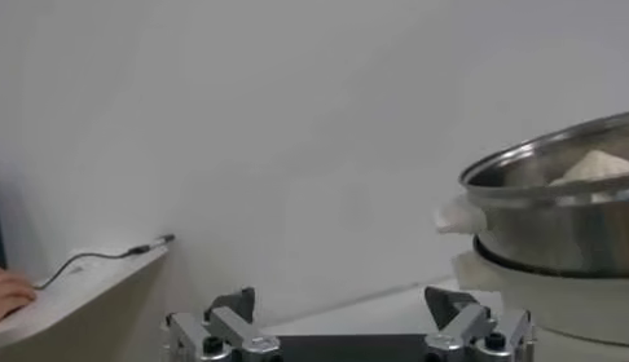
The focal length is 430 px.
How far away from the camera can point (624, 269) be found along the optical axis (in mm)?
277

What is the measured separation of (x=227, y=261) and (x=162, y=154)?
23.4 centimetres

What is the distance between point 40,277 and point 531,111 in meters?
0.978

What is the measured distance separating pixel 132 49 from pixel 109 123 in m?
0.144

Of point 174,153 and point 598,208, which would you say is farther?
point 174,153

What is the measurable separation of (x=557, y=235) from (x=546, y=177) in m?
0.218

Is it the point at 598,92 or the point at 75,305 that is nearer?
the point at 75,305

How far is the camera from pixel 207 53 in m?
0.764

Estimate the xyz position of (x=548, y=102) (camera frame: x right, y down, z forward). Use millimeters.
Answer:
(380, -127, 688)

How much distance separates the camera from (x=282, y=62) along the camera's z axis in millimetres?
745

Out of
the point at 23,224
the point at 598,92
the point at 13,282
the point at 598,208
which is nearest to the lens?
the point at 598,208

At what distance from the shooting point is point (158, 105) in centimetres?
78.8

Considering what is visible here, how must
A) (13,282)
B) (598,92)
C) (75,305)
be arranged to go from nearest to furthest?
(75,305), (13,282), (598,92)

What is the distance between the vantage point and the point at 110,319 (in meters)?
0.848

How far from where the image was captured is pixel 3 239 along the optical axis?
0.865 metres

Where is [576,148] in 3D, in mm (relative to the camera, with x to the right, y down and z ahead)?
(306, -38, 491)

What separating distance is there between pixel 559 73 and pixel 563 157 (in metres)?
0.257

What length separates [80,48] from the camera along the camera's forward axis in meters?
0.799

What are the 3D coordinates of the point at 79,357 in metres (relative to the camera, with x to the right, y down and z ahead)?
(-0.487, 0.366, 0.867)

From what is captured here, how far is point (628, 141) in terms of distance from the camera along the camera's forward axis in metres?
0.469

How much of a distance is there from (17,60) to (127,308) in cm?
52.4

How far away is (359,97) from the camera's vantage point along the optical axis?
28.85 inches

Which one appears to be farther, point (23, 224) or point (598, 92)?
point (23, 224)
